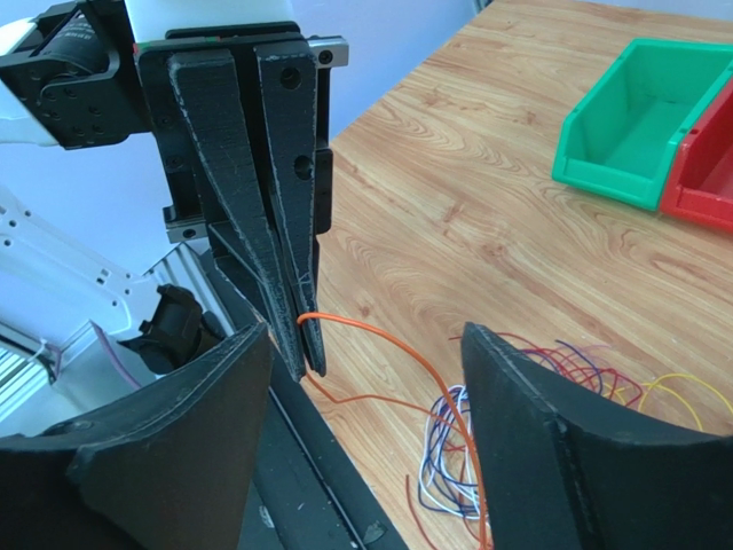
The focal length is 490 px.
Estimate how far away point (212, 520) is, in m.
0.093
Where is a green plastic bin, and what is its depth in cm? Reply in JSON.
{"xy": [653, 94], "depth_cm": 58.5}
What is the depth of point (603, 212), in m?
0.540
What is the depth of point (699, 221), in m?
0.456
